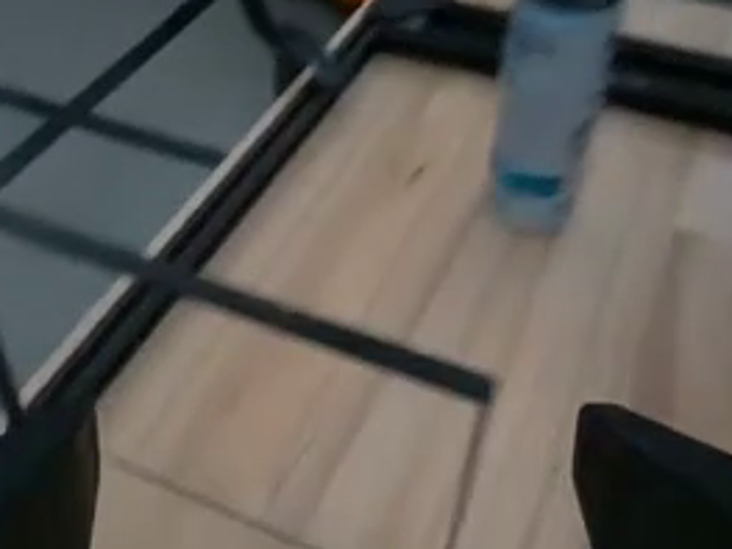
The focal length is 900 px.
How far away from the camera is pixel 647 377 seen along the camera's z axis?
19.53 inches

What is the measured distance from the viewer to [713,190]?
61.6cm

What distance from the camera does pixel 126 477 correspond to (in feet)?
1.234

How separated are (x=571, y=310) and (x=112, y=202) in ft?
5.056

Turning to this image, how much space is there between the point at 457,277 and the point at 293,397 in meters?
0.133

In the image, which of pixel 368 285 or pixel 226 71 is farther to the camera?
pixel 226 71

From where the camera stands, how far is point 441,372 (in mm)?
254

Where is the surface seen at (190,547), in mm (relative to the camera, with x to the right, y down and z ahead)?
(-71, 110, 356)

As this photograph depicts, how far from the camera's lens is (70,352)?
46.6 centimetres

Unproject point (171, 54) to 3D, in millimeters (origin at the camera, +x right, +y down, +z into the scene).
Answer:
(-514, -575, 2337)

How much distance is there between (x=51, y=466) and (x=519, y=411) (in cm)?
41.2

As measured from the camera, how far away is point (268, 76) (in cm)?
227.5

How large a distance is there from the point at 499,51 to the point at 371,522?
1.348 feet

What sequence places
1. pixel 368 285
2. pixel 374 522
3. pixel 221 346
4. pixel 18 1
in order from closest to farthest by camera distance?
pixel 374 522 < pixel 221 346 < pixel 368 285 < pixel 18 1

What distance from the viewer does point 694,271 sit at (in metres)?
0.559

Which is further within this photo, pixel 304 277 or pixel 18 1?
pixel 18 1

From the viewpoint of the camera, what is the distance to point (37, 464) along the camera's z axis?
8.0 centimetres

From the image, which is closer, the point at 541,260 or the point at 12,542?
the point at 12,542

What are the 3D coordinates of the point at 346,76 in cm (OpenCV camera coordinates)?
(-1.6, -14.8, 68.4)

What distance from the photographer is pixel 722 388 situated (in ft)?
1.621

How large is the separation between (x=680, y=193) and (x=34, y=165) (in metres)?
1.683

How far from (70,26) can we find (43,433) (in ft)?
8.491

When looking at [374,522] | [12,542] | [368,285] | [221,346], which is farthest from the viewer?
[368,285]
